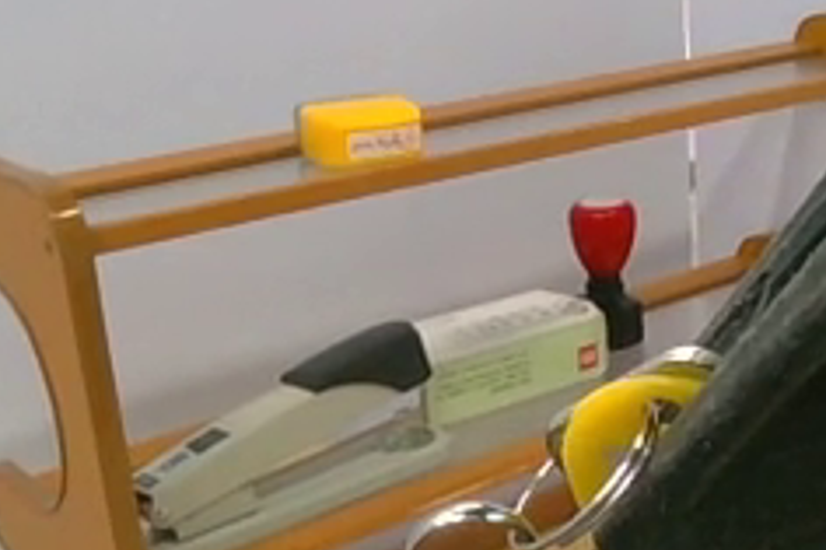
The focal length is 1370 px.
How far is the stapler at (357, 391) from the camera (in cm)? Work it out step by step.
True size ≈ 6.4 cm
Edge pixels: (334, 345), (401, 479)
Size in pixels = √((401 − 334)² + (479 − 345)²) = 150 px
Distance from the camera = focal length × true size ÷ size in pixels = 1370 × 6.4 ÷ 150 = 58.5 cm
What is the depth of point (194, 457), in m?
0.526
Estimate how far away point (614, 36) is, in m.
0.817
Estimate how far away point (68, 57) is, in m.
0.612
